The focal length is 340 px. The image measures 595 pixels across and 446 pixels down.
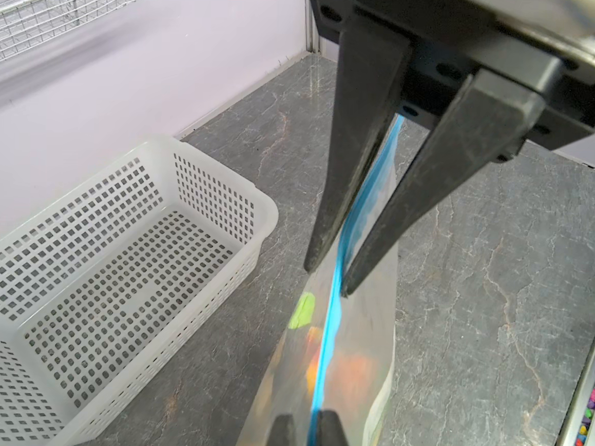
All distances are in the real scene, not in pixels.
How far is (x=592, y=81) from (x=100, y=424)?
44.4 centimetres

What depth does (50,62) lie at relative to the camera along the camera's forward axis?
19.97 inches

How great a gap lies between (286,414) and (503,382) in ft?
1.30

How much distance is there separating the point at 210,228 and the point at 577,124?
1.562 ft

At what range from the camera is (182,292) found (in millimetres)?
471

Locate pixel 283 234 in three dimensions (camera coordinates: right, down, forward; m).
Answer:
(-0.021, 0.017, 0.531)

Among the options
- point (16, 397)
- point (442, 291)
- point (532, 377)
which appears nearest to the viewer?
point (16, 397)

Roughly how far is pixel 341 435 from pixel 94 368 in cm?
43.8

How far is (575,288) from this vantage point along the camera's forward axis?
457 mm

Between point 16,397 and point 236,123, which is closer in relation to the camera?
point 16,397

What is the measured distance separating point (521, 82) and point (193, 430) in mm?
416

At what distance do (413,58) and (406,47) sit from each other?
0.01 m

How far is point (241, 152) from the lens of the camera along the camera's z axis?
64.9cm

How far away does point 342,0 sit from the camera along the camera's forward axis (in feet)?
0.34

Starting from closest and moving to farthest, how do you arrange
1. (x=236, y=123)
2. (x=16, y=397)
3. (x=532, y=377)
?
(x=16, y=397) → (x=532, y=377) → (x=236, y=123)

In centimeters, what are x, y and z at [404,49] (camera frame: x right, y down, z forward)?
(3.0, -4.5, 10.0)

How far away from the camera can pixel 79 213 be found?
0.47 meters

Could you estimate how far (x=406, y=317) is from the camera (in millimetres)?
443

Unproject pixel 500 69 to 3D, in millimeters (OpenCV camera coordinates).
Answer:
(53, -38, 93)

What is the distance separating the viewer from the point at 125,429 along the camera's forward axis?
1.245 feet

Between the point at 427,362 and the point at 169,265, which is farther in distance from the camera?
the point at 169,265

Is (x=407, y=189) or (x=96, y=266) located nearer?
(x=407, y=189)

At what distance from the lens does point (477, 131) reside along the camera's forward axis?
3.80 inches
